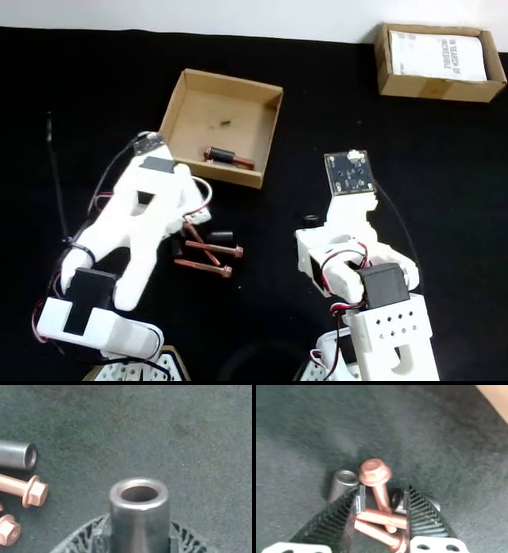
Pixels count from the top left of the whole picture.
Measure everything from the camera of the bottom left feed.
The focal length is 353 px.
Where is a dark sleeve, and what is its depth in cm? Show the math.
Location: (137, 524)
Opposite edges: (112, 539), (169, 537)
Span in pixels = √((169 − 112)² + (539 − 537)²) = 57 px
Actual span ≈ 2.0 cm
Distance from the camera = focal length × actual span / span in pixels = 353 × 2.0 / 57 = 12.4 cm
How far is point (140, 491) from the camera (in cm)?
12.6
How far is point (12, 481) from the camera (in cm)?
21.8
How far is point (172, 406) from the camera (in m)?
0.23
